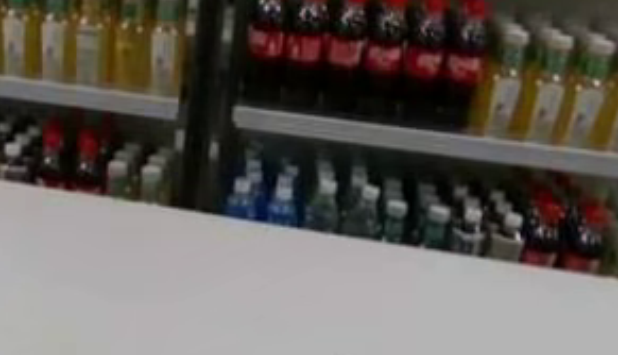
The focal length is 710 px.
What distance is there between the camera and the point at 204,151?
129.6 cm

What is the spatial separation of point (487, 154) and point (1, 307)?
1065mm

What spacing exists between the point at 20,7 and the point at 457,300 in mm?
1077

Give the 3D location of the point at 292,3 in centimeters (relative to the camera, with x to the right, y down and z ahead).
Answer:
(-3.8, -31.8, 133.7)

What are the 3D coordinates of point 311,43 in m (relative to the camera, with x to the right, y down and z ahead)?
(-0.003, -0.243, 1.333)

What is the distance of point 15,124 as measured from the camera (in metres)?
1.510

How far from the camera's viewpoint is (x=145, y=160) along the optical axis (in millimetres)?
1495

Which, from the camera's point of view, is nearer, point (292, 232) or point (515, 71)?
point (292, 232)

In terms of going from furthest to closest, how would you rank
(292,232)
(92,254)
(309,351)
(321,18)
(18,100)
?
1. (18,100)
2. (321,18)
3. (292,232)
4. (92,254)
5. (309,351)

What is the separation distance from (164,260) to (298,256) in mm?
116

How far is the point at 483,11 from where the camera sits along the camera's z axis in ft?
4.357

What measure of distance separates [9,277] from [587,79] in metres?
1.147

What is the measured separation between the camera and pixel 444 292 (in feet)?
1.922

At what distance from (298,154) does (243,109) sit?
0.310 m

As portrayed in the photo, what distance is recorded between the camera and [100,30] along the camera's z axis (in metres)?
1.314

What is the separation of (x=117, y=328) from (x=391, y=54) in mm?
985

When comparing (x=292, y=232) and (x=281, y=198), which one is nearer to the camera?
(x=292, y=232)

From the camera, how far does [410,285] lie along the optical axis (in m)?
0.583

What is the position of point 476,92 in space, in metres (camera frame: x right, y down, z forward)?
(0.299, -0.153, 1.383)

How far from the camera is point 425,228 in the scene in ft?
4.628

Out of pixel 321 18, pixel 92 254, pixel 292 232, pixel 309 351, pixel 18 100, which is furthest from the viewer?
pixel 18 100

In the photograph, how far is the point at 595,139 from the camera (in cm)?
138.9
